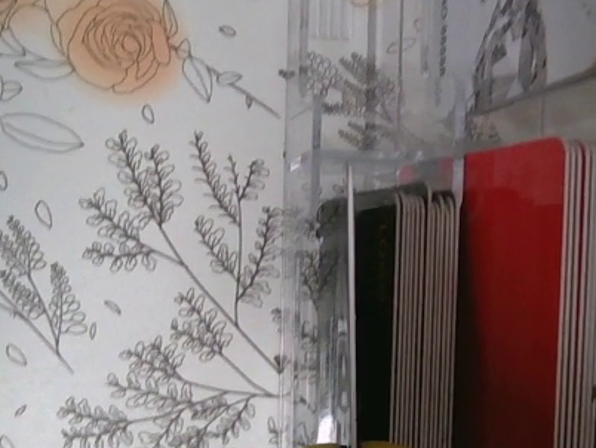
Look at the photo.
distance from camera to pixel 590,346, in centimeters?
8.0cm
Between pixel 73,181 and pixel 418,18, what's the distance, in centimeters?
10.1cm
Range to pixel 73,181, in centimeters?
15.4cm
